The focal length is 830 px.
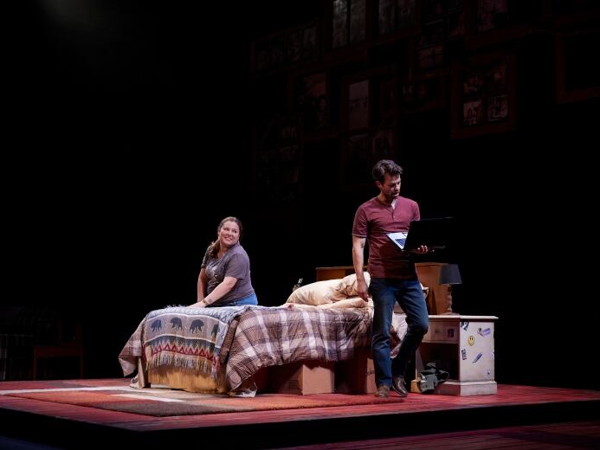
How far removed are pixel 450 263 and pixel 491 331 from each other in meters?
0.57

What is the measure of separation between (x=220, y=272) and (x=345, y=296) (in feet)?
3.06

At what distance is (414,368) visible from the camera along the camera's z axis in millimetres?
5967

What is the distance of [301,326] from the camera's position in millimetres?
5312

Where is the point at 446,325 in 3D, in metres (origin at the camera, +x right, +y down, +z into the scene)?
(1.02, 0.70, 5.79)

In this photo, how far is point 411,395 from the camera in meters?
5.53

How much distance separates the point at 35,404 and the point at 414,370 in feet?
8.78

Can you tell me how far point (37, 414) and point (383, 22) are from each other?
15.5 feet

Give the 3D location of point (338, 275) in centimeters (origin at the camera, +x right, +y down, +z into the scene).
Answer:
(32, 42, 693)

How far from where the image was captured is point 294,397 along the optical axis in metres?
5.16

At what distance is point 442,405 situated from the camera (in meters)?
4.81

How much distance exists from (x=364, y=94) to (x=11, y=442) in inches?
179

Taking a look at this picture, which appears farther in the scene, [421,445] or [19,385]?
[19,385]

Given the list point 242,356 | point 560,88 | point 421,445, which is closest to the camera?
point 421,445

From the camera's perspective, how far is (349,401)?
194 inches

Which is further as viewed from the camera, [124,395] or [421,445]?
[124,395]

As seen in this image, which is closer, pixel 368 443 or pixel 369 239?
pixel 368 443

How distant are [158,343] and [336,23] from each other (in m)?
3.71

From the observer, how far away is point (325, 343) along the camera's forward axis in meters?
5.40

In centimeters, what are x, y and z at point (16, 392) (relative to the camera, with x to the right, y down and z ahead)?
(-177, 105, 520)

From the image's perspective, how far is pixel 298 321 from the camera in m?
5.31

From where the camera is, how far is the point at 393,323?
5709mm

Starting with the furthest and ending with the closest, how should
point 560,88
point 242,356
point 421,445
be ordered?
point 560,88, point 242,356, point 421,445
